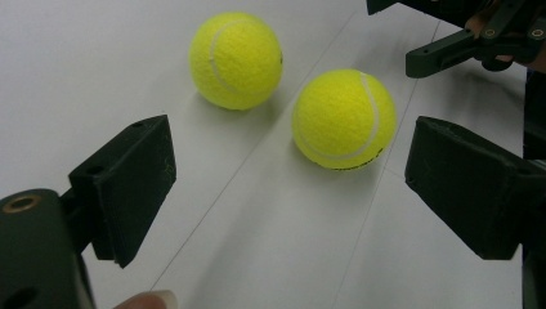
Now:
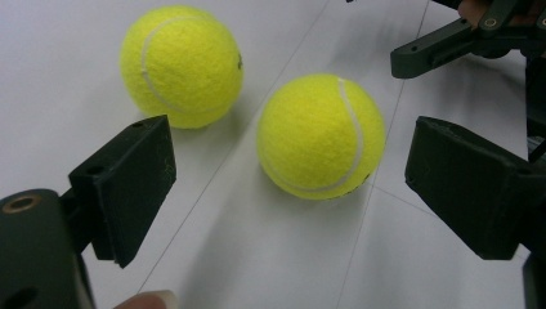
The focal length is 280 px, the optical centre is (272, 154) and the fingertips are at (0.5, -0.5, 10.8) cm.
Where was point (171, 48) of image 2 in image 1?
[234, 42]
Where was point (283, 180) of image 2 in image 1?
[314, 148]
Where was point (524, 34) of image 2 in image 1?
[518, 42]
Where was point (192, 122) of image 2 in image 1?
[242, 103]
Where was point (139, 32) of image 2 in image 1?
[210, 29]
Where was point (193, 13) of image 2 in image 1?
[250, 18]
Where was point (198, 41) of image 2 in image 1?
[254, 39]
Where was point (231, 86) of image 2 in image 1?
[274, 76]
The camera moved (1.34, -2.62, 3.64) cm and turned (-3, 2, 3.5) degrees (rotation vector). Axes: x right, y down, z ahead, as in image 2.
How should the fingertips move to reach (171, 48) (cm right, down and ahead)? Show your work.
In image 1: (234, 42)
Lens distortion: small
Corrected for the turn = (234, 42) rotated by (3, -2, -3.5) degrees = (216, 27)
Parallax in x = 216 - 171 = 45 px
Pixels from centre = 216 - 272 = -56 px
Depth = (focal length * move right - pixels from centre * move ahead) / parallax = (280 * 1.34 - (-56) * 3.64) / 45 = (375.2 - (-203.84)) / 45 = 579.04 / 45 = 12.9 cm
Right of the camera = (x - centre x) * depth / focal length = (171 - 272) * 12.9 / 280 = -4.7 cm
Down from the camera = (y - centre y) * depth / focal length = (48 - 154) * 12.9 / 280 = -4.9 cm
Offset = (right, down, depth) - fingertips = (-4.7, -4.9, 12.9) - (0.5, -0.5, 10.8) = (-5.2, -4.4, 2.1) cm
If I closed now, would that point be between the fingertips? no
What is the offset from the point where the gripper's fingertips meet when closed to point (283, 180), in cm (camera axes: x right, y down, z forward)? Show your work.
In image 1: (314, 148)
Lens distortion: small
Corrected for the turn = (314, 148) rotated by (3, -2, -3.5) degrees = (303, 131)
Parallax in y = 131 - 180 = -49 px
Pixels from centre = 131 - 154 = -23 px
Depth = (focal length * move down - pixels from centre * move ahead) / parallax = (280 * (-2.62) - (-23) * 3.64) / (-49) = (-733.6 - (-83.72)) / (-49) = -649.88 / (-49) = 13.3 cm
Right of the camera = (x - centre x) * depth / focal length = (283 - 272) * 13.3 / 280 = 0.5 cm
Down from the camera = (y - centre y) * depth / focal length = (180 - 154) * 13.3 / 280 = 1.2 cm
Offset = (right, down, depth) - fingertips = (0.5, 1.2, 13.3) - (0.5, -0.5, 10.8) = (0.0, 1.7, 2.5) cm
If I closed now, would that point be between the fingertips? no
